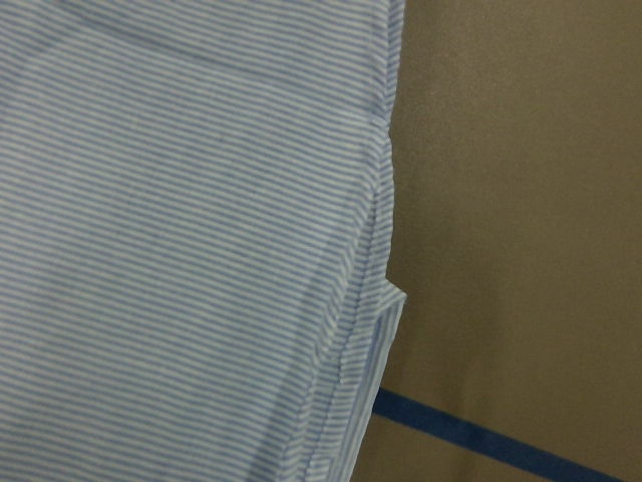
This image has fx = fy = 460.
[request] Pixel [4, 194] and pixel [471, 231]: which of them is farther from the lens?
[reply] Probably pixel [471, 231].
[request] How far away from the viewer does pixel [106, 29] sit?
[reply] Its depth is about 15.6 centimetres.
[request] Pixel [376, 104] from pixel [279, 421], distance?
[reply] Roughly 11.6 centimetres in a straight line.
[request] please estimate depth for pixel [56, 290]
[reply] Roughly 15.0 centimetres from the viewpoint.
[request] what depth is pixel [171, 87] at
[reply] I'd say 15.8 centimetres.
